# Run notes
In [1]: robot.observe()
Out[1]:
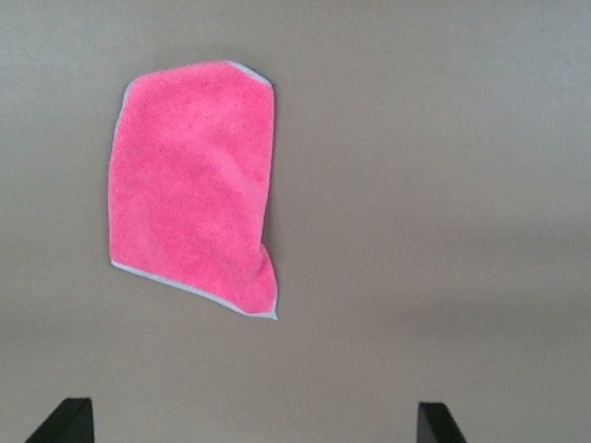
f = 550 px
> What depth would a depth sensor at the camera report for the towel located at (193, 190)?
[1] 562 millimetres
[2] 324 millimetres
1
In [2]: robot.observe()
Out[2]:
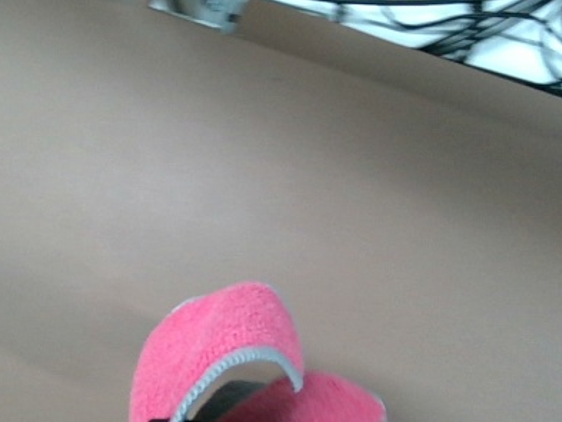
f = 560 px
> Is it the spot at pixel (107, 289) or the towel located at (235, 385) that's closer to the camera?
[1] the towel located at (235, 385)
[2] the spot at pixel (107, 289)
1
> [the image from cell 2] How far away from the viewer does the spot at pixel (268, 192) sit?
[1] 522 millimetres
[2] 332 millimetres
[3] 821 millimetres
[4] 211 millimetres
1
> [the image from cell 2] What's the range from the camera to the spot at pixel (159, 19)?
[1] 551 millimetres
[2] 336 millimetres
1
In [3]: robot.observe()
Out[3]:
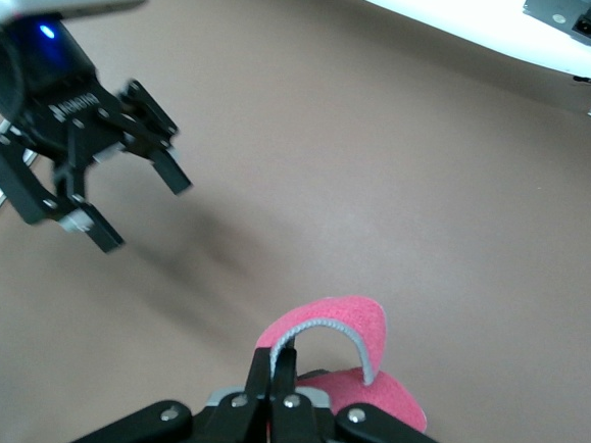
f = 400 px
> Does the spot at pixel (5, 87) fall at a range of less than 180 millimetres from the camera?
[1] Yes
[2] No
2
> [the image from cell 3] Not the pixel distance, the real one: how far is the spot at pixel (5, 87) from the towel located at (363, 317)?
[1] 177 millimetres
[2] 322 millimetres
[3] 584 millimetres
2
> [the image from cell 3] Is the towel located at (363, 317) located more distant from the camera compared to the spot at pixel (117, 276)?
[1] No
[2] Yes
1
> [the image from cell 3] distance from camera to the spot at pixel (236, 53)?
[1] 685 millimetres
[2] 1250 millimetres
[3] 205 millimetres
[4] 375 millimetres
1
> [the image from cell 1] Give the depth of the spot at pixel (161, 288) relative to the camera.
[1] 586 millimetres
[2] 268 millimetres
1
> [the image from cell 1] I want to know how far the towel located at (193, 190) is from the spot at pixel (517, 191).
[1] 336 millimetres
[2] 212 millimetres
1
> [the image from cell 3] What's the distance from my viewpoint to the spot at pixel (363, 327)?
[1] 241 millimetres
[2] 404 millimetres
1
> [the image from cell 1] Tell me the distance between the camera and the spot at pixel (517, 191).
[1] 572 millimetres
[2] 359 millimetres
1
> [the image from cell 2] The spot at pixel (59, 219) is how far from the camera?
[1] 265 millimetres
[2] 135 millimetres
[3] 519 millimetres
3
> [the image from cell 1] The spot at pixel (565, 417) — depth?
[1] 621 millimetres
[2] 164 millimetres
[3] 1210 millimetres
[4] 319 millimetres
1
